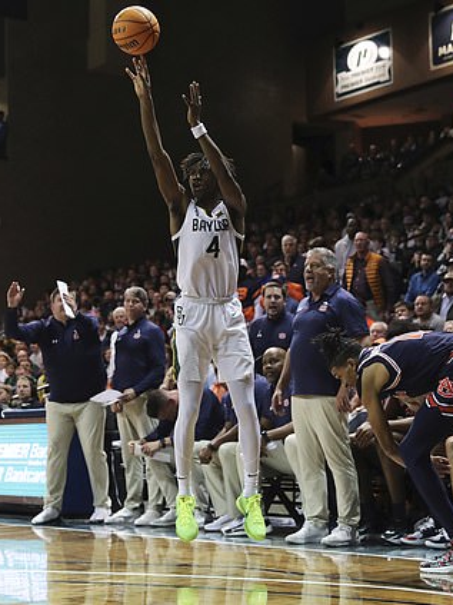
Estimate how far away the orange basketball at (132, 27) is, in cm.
679.7
